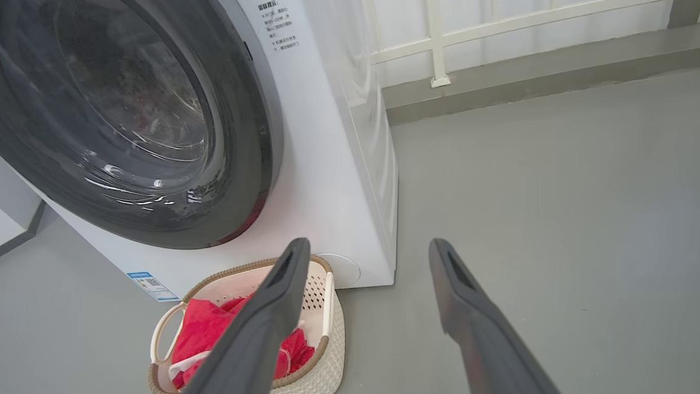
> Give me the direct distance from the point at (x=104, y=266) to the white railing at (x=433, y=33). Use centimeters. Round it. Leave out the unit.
142
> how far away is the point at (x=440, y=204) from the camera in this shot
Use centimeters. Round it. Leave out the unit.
77
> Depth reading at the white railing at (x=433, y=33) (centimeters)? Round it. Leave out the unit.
114
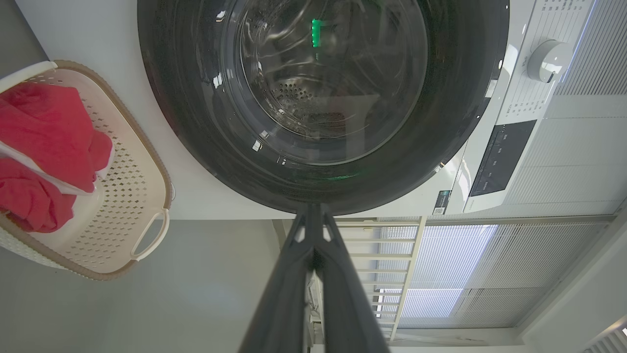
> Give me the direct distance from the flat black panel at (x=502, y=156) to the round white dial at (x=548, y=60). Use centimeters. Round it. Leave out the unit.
17
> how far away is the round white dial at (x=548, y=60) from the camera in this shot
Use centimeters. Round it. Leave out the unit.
33
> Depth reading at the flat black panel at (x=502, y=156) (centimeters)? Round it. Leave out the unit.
44
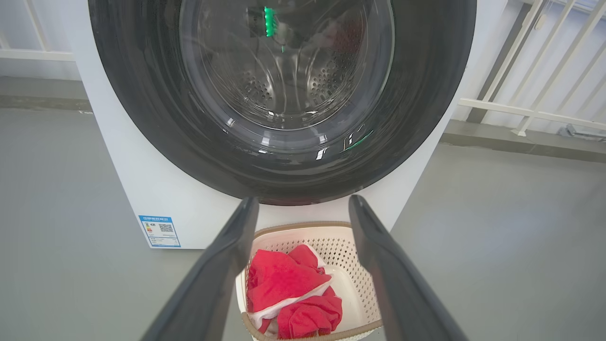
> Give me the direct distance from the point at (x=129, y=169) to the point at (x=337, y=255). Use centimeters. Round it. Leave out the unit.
49
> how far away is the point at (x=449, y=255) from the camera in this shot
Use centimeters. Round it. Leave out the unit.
71
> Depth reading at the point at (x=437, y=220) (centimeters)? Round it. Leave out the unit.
83
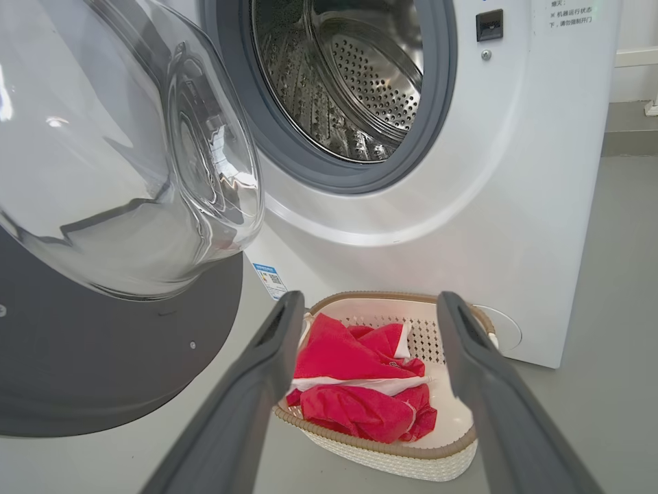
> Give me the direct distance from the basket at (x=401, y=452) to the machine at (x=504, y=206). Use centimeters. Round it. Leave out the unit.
29
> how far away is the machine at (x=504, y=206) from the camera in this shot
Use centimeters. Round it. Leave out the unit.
36
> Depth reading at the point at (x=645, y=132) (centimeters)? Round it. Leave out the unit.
85
